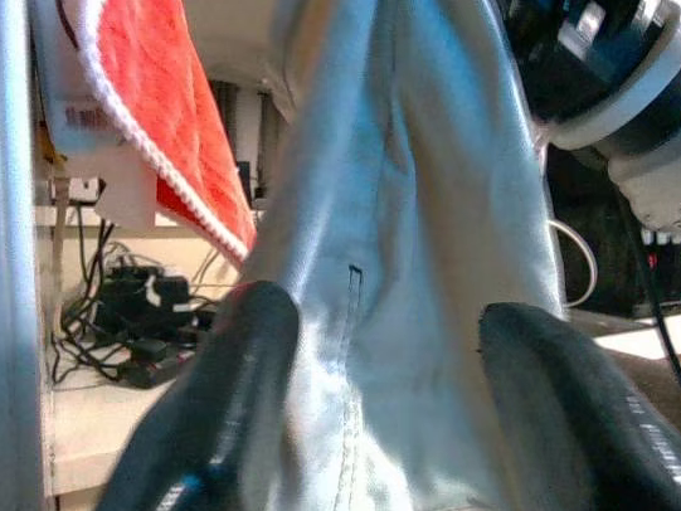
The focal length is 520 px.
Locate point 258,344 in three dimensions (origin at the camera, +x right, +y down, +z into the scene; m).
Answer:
(-0.012, 0.013, 0.077)

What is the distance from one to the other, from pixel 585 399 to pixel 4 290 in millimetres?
257

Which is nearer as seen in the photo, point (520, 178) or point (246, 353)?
point (246, 353)

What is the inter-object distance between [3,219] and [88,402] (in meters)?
0.50

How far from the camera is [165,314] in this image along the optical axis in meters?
0.83

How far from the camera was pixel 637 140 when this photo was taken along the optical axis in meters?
0.20

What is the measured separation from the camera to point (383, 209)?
0.16m

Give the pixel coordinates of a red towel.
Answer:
[173,98]

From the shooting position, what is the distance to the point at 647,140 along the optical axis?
0.668 ft

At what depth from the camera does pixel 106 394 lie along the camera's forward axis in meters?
0.68

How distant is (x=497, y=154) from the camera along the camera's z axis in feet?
0.52

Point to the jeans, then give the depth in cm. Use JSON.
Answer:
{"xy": [412, 212], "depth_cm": 16.6}

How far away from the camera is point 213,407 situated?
0.212 feet

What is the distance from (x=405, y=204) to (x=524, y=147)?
0.04 m

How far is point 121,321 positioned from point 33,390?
0.58 meters

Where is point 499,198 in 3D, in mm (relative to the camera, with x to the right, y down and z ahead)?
(49, -18, 159)

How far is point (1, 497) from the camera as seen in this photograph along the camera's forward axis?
0.848 ft

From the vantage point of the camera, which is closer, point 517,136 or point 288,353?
point 288,353

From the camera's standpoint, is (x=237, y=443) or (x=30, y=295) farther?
(x=30, y=295)
